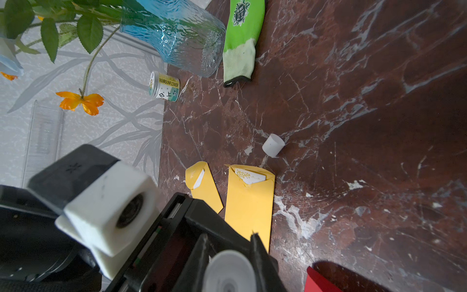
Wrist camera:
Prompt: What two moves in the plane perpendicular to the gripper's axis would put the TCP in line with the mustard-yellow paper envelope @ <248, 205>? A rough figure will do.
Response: Right by 3 centimeters, then down by 12 centimeters.

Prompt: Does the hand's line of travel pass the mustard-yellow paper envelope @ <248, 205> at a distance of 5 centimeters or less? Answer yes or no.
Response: No.

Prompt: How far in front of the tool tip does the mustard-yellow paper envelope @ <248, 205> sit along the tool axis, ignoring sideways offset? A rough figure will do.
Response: 15 centimeters.

